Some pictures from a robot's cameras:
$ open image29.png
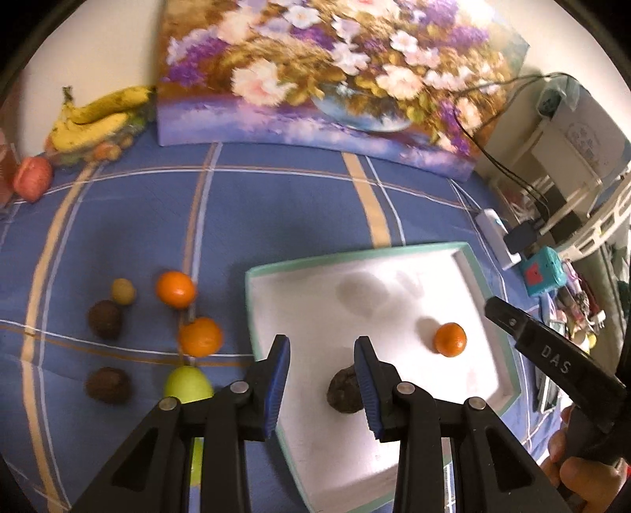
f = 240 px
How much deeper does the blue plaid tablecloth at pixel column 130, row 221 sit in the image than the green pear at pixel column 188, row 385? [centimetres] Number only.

6.7

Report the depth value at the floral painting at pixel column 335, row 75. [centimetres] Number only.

24.9

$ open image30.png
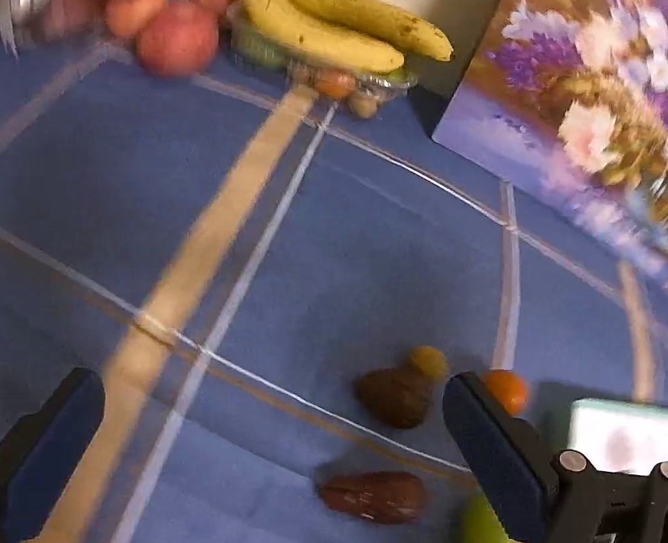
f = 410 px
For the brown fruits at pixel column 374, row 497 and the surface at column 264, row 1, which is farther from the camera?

surface at column 264, row 1

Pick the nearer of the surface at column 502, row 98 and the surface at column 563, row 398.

surface at column 563, row 398

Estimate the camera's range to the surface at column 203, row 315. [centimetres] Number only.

23.2

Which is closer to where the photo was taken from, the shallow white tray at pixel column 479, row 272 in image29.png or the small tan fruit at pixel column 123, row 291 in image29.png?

small tan fruit

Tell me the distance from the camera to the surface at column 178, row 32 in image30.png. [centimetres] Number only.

28.9

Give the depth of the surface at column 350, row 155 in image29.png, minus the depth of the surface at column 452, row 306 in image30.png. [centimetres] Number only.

5.9

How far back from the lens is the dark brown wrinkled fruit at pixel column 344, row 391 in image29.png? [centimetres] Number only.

17.1

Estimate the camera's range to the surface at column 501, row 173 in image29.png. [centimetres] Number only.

49.4

